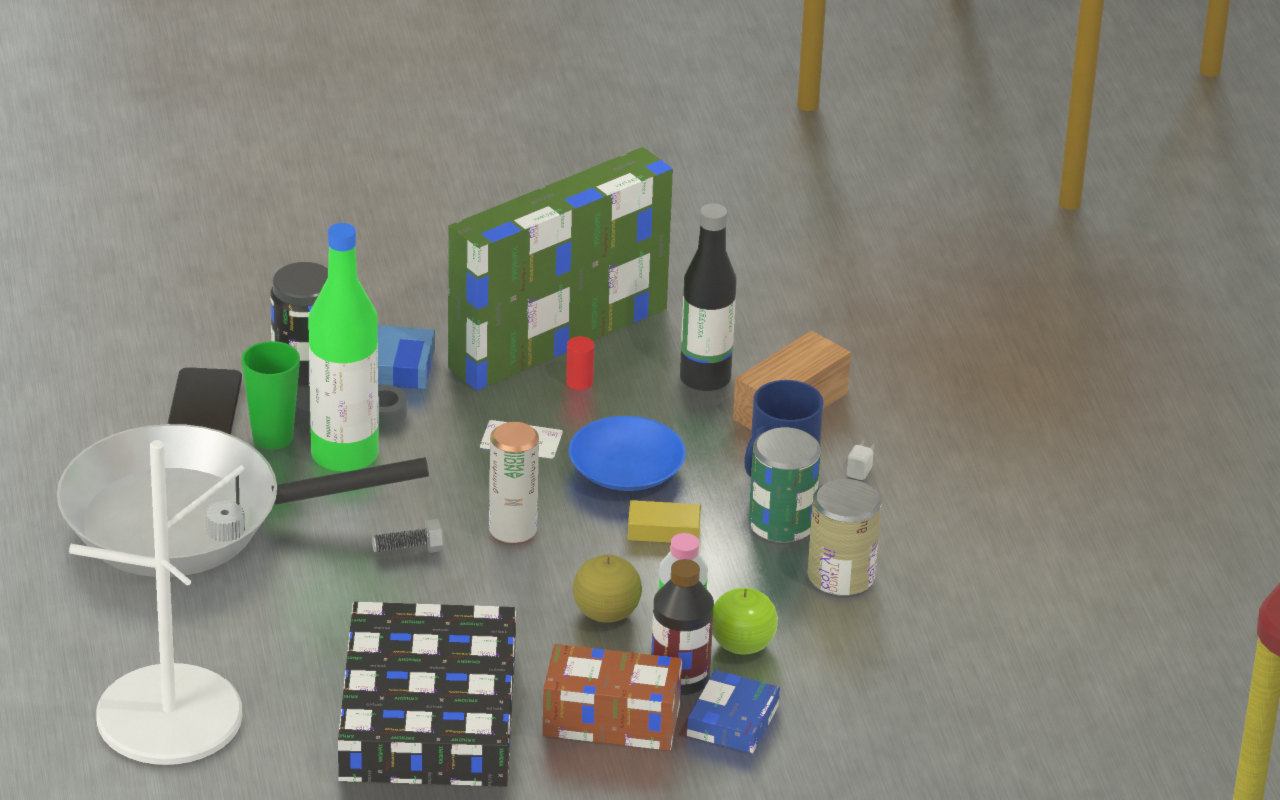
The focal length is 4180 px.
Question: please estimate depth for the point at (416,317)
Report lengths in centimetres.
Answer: 493 centimetres

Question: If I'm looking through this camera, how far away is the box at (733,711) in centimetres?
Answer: 434 centimetres

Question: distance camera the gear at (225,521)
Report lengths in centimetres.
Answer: 426 centimetres

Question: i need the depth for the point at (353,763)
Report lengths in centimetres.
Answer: 426 centimetres

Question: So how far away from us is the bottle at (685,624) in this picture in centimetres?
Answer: 434 centimetres

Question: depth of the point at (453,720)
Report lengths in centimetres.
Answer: 427 centimetres

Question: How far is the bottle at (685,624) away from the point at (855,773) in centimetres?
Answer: 23 centimetres

